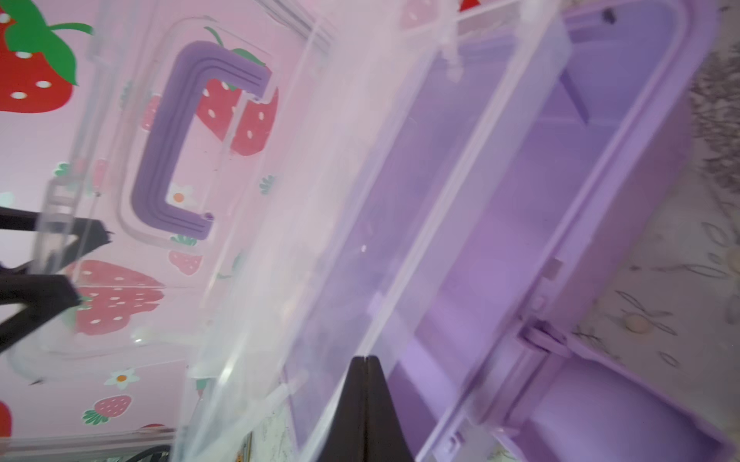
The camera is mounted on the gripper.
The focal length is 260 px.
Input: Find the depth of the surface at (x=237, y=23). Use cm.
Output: 49.9 cm
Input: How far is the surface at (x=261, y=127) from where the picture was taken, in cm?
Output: 57.0 cm
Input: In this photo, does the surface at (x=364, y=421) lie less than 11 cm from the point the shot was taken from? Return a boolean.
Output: True
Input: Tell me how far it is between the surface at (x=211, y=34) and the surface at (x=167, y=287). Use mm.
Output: 507 mm
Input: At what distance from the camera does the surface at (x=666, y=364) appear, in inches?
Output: 4.1 in
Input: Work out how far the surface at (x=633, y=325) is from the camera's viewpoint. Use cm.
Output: 11.5 cm
